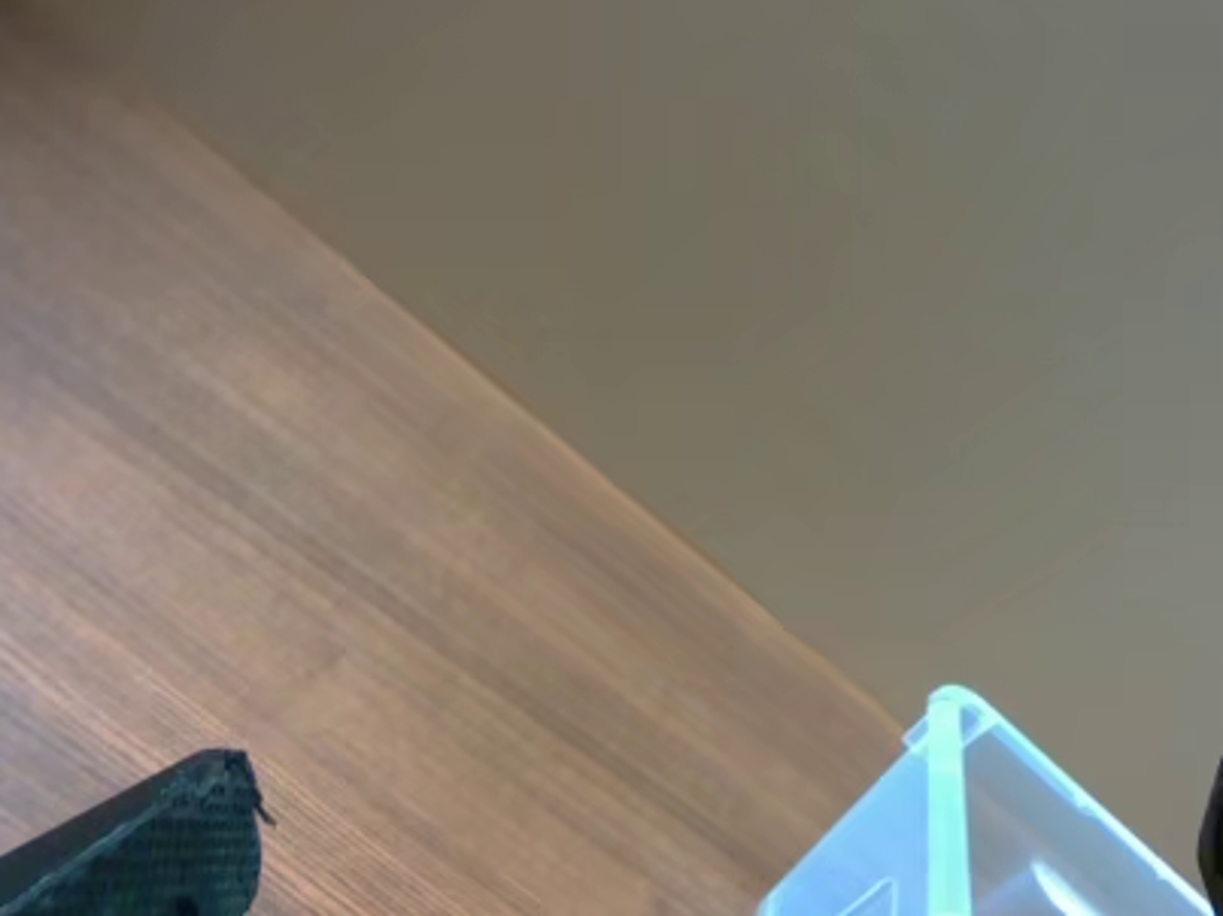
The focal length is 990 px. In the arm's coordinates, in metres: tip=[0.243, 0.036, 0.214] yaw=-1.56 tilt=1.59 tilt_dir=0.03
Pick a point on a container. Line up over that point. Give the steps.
Container: pixel (1060, 887)
Going straight down, the gripper lands: below the image
Error right in the image ~ 0.300 m
Error up in the image ~ 0.246 m
Image right, in the arm's axes = (cos(yaw), sin(yaw)) = (cos(-1.56), sin(-1.56)) = (0.011, -1.000)
Image up, in the arm's axes = (-sin(yaw), cos(yaw)) = (1.000, 0.011)
Move = error right * image right + error up * image up = 0.300 * (0.011, -1.000) + 0.246 * (1.000, 0.011) = (0.249, -0.297) m
Goal = tip + move = (0.243, 0.036) + (0.249, -0.297) = (0.492, -0.261) m
Length of the move = sqrt(0.249**2 + (-0.297)**2) = 0.388 m
Lined up before moving (within 0.02 m)? 0.388 >= 0.02, so no
